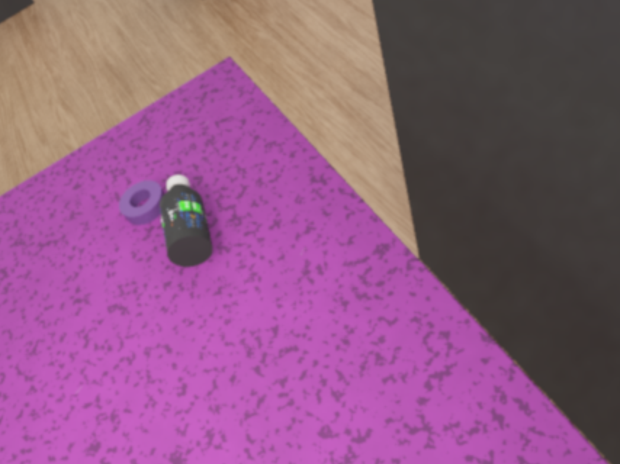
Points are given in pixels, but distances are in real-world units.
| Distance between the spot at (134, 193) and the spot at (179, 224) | 15.1 centimeters |
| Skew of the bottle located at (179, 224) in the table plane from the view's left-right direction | 74 deg |
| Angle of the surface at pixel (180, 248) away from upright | 1 deg |
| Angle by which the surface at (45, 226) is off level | 0 deg |
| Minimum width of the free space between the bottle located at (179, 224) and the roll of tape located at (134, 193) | 1.6 centimeters |
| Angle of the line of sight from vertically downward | 41 deg |
